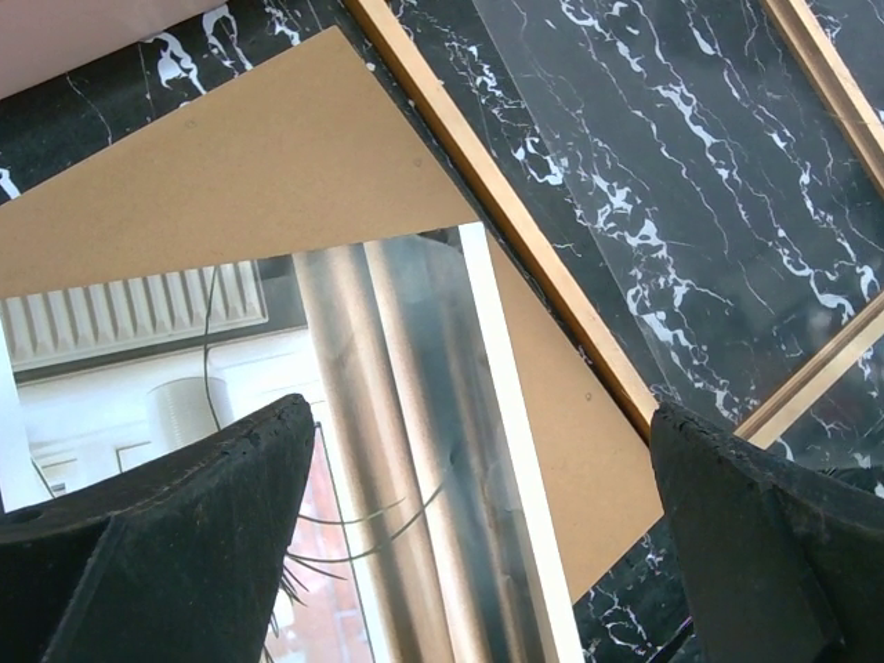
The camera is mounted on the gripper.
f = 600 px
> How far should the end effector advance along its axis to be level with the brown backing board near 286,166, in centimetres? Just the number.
24.2
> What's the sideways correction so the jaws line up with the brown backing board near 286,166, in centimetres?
left by 12.6
